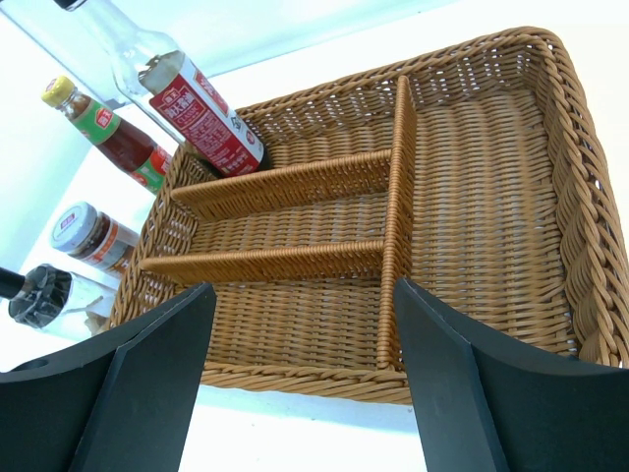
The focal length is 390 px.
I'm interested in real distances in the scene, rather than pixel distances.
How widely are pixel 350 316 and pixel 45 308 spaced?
284 mm

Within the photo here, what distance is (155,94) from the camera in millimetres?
320

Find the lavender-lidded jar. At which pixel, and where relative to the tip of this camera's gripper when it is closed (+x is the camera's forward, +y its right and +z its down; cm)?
[88, 231], offset (26.8, -24.2, -2.8)

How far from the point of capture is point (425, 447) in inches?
4.30

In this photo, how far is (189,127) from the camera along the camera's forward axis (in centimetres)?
35.1

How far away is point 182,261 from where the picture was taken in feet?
1.164

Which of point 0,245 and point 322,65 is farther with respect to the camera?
point 0,245

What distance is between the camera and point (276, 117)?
424 mm

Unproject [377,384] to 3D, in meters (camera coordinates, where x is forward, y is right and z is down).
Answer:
(0.227, 0.036, 0.086)

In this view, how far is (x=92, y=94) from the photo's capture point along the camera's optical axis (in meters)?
0.817

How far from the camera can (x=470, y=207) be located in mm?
313

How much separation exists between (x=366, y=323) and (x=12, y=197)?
705mm

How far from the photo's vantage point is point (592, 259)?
0.686 ft

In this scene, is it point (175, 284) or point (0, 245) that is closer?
point (175, 284)

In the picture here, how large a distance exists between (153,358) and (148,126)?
0.664 meters

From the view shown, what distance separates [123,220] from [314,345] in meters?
0.380

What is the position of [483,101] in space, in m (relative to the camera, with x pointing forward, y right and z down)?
(0.354, 0.154, -0.127)

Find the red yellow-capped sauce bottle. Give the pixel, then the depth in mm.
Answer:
(123,138), 415 mm

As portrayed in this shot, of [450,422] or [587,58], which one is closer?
[450,422]
